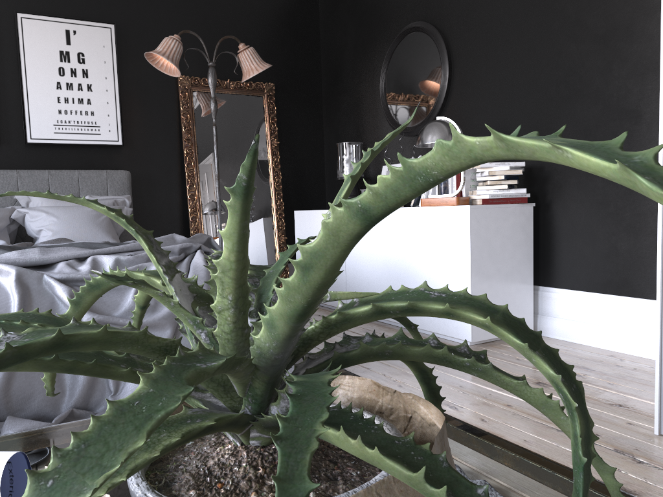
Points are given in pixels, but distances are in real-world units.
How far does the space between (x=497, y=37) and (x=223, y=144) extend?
2.76 m

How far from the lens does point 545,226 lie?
3787 millimetres

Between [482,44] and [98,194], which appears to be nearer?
[482,44]

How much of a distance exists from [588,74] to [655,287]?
1309 millimetres

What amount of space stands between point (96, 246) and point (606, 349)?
304 cm

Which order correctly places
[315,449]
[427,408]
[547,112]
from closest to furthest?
[315,449]
[427,408]
[547,112]

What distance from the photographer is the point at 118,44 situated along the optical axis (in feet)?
16.9

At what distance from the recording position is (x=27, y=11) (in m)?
4.78

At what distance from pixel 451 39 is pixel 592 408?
3.04m

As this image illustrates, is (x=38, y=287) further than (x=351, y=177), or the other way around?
(x=38, y=287)

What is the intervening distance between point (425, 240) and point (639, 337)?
4.54 ft

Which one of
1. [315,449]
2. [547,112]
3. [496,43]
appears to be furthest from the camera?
[496,43]

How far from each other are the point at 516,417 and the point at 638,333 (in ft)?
4.28

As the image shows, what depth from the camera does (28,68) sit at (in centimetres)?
477

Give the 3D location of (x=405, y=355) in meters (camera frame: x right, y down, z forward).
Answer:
(0.04, 0.06, 0.35)

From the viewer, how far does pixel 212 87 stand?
4907 mm

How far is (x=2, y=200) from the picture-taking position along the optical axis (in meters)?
4.62

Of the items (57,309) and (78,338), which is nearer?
(78,338)

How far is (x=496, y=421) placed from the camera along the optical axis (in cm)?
235

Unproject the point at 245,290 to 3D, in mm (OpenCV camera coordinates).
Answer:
(-46, 17, 307)

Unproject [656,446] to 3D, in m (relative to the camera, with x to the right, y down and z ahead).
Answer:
(1.17, 0.67, 2.06)

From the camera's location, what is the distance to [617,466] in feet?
6.29

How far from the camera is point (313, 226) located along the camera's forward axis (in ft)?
17.1
